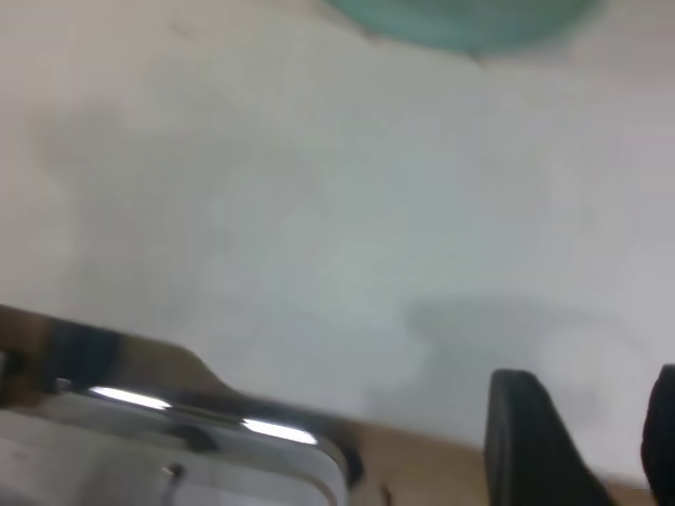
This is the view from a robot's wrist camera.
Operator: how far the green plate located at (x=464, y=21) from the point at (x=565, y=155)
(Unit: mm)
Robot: Roughly 125 mm.
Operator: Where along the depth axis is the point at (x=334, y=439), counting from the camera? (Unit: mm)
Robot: Roughly 466 mm.
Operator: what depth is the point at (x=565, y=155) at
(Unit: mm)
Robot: Roughly 473 mm.
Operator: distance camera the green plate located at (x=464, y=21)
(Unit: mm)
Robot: Roughly 482 mm.
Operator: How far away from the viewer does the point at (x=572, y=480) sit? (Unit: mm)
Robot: Roughly 88 mm.
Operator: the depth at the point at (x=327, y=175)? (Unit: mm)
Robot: Roughly 483 mm.
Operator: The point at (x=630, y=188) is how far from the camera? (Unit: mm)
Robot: Roughly 468 mm.
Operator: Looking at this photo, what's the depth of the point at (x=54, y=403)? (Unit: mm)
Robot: Roughly 482 mm.
